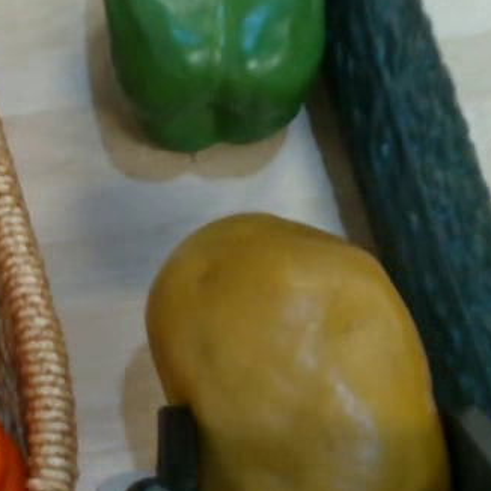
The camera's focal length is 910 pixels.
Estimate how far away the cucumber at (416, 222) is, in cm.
25.9
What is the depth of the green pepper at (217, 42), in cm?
27.3
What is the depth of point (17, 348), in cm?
22.0
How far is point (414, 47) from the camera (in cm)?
27.8
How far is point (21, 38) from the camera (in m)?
0.331
